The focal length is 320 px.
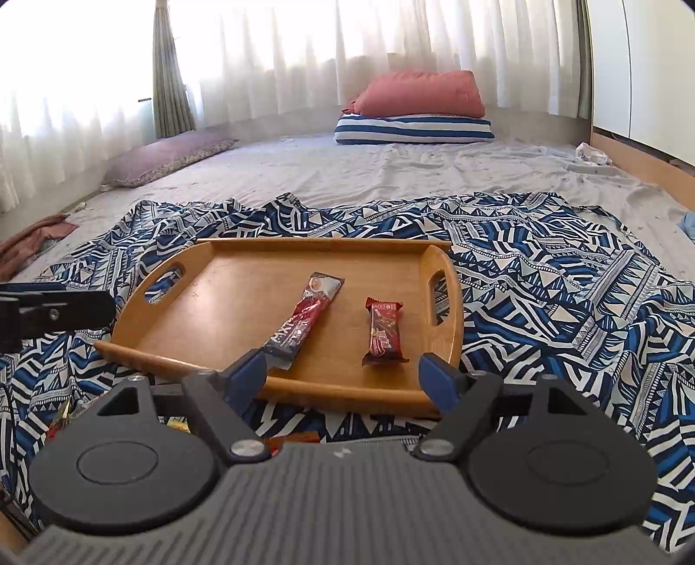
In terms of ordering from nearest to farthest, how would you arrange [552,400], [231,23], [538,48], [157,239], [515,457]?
[515,457] → [552,400] → [157,239] → [538,48] → [231,23]

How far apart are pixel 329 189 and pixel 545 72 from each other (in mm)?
1382

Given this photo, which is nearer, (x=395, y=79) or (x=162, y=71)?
(x=395, y=79)

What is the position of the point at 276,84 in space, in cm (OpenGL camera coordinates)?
(-36.1, 102.4, -147.6)

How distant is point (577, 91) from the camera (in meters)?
1.124

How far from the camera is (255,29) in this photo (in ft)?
4.272

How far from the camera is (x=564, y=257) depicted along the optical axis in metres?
0.389

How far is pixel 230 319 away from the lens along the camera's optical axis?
0.335 m

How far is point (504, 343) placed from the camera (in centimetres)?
26.7

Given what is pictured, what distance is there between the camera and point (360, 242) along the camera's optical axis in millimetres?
426

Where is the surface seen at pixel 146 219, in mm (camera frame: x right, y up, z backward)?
(-499, 148, -701)

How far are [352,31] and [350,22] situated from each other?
4.9 cm

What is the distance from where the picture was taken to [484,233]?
1.512ft

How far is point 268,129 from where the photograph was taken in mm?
1623

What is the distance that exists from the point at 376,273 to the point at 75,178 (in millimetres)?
1527

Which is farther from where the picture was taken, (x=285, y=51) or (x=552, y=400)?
(x=285, y=51)

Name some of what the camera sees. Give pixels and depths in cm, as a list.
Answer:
- long red sachet (303, 319): 30.2 cm
- blue patterned cloth (542, 278): 34.8 cm
- short red wafer bar (382, 332): 27.5 cm
- rectangular wooden tray (226, 296): 37.3 cm

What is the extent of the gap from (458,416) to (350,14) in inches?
69.23
